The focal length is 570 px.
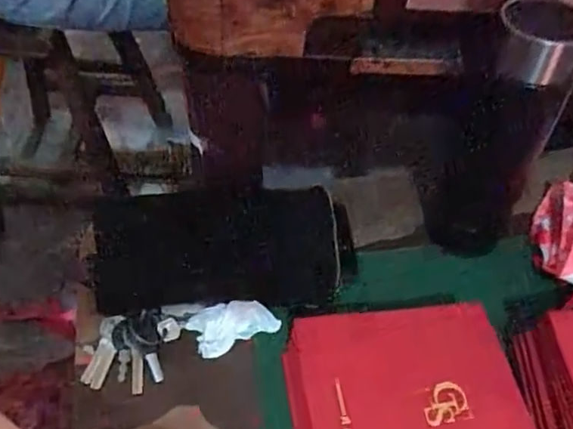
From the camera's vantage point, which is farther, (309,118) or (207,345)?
(309,118)

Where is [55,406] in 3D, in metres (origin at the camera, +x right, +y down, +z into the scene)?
(-0.163, 0.136, 0.403)

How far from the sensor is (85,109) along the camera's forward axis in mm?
1121

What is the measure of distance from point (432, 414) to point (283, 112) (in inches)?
10.30

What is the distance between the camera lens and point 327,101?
1.511 feet

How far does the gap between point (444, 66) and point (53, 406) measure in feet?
1.232

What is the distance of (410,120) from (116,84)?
30.86 inches

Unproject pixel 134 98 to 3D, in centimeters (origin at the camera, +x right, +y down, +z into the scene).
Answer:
(-30.8, -23.4, 115.5)

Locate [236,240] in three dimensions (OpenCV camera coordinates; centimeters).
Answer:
(-5.1, 2.7, 58.2)

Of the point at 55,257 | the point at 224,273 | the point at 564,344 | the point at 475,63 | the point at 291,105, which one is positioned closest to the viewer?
the point at 564,344

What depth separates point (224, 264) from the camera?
0.598m

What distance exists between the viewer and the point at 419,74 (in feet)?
1.425

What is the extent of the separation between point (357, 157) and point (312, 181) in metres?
0.050

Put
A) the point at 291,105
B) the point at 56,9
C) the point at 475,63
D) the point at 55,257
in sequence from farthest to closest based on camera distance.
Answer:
the point at 55,257 → the point at 56,9 → the point at 291,105 → the point at 475,63

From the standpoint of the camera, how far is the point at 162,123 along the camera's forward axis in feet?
4.195

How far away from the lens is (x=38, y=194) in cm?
101.4

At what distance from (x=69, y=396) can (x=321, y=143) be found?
0.279 metres

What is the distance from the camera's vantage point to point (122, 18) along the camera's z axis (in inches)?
29.54

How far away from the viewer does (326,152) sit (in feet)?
1.635

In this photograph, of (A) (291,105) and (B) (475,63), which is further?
(A) (291,105)

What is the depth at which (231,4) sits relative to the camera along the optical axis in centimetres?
38.6

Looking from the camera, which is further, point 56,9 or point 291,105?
point 56,9

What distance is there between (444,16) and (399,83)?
6.0cm
